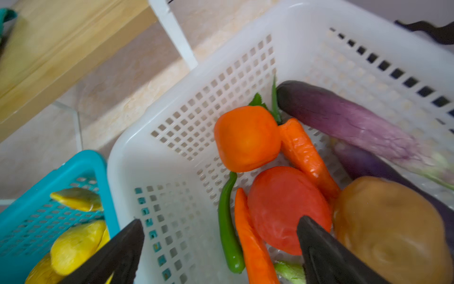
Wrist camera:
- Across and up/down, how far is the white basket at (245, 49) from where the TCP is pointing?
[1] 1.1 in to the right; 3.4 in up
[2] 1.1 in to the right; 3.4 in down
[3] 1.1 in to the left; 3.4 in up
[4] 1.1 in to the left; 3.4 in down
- 1
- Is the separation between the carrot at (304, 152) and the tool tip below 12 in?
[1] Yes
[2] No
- 1
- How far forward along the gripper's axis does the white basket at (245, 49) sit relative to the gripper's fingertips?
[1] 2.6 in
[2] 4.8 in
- 2
